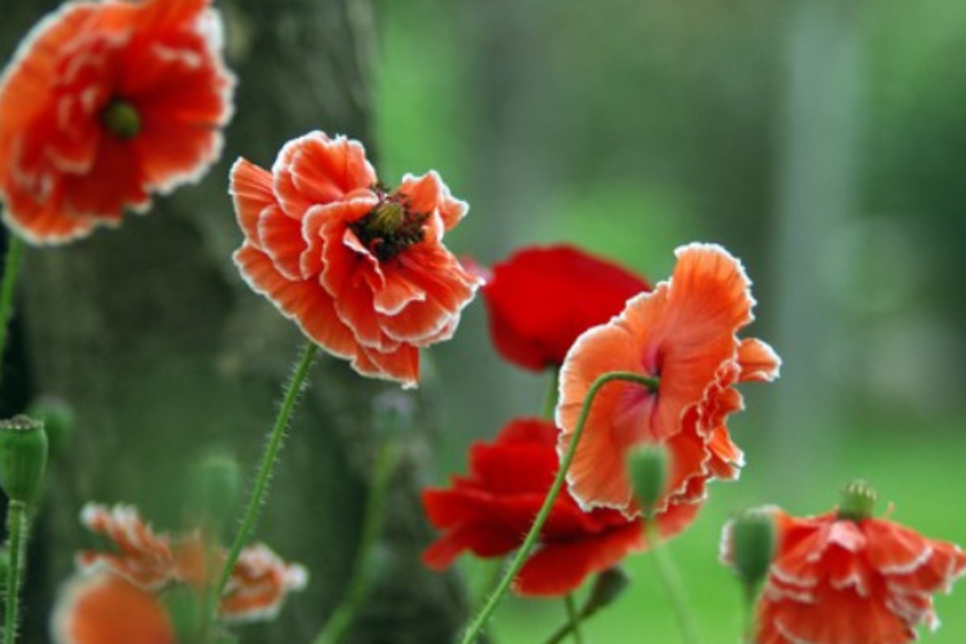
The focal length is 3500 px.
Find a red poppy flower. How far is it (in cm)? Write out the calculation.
Pixel: (516, 506)
Edge pixels: (425, 490), (680, 528)
Apparent span = √((680 - 425)² + (528 - 490)²) = 258 px
Real span ≈ 7.3 cm
Distance = focal length × real span / apparent span = 3500 × 7.3 / 258 = 99.0 cm
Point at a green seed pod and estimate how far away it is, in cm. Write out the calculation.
Pixel: (752, 544)
Edge pixels: (751, 586), (755, 509)
Apparent span = √((755 - 751)² + (586 - 509)²) = 77 px
Real span ≈ 1.9 cm
Distance = focal length × real span / apparent span = 3500 × 1.9 / 77 = 86.4 cm
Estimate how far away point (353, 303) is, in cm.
88.5
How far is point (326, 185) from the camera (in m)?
0.902
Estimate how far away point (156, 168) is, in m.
0.988
